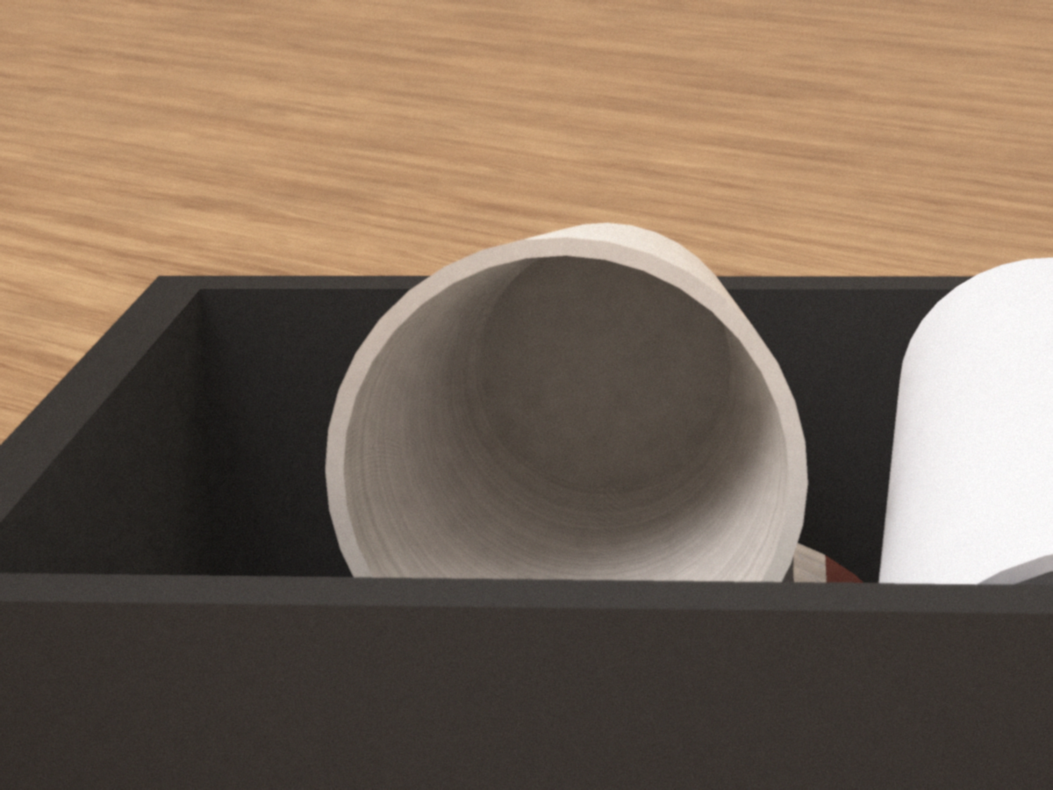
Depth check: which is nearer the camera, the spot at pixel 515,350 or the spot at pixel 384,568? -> The spot at pixel 384,568.
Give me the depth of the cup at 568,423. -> 53.0 centimetres.
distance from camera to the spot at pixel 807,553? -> 51.6 centimetres.
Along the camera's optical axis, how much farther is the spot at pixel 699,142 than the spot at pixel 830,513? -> 77.7 centimetres.
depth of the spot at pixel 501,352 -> 52.8 centimetres.
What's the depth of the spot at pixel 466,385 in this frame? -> 51.8 centimetres.
